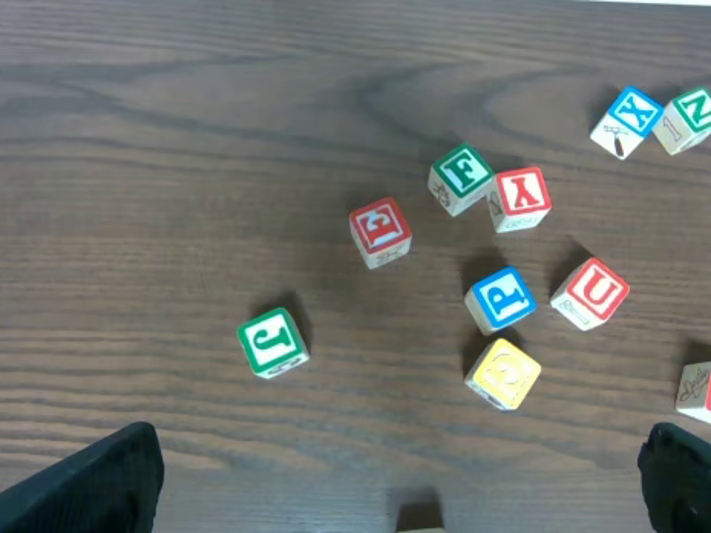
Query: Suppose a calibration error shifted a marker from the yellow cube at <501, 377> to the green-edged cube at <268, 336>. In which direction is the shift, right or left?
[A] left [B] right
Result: [A]
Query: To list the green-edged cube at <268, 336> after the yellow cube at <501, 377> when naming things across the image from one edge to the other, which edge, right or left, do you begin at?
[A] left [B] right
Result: [B]
